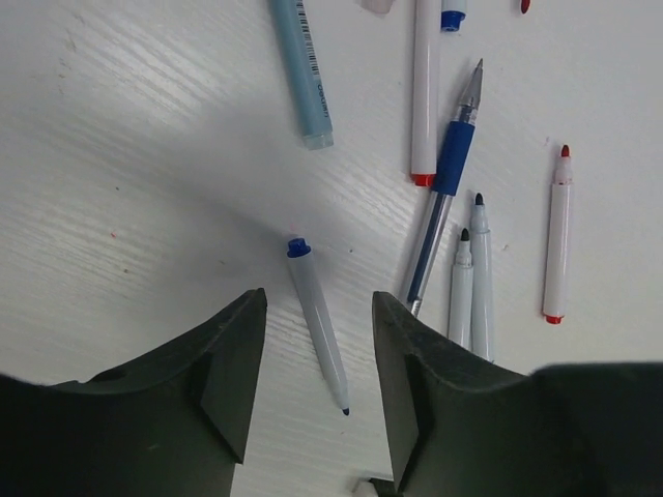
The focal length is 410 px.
how far is it the red-tipped pen at (557, 243) to the slim white pen at (317, 321)
Roughly is fine.
about 12 cm

If I drew a straight line from the pale blue barrel at (304, 72) to the blue-gripped pen at (448, 176), how long would it be? Roughly is fine.
about 7 cm

What's the distance between pixel (131, 183) and pixel (139, 415)? Roughly is fine.
about 11 cm

Guess how far pixel (632, 316) is from the lens. Roughly is fine.
about 22 cm

